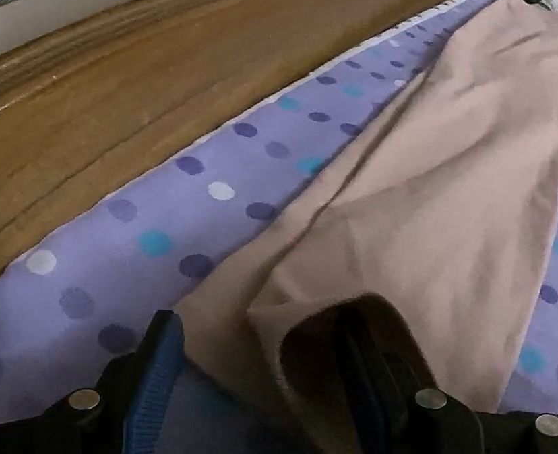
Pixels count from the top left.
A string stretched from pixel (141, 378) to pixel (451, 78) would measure 30 centimeters.
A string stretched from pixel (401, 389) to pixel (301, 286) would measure 7 centimeters.
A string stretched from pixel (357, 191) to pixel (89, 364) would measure 14 centimeters.
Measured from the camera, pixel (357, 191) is 19 centimeters away.
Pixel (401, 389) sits 9 centimeters from the camera.
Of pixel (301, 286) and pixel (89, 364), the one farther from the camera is pixel (301, 286).
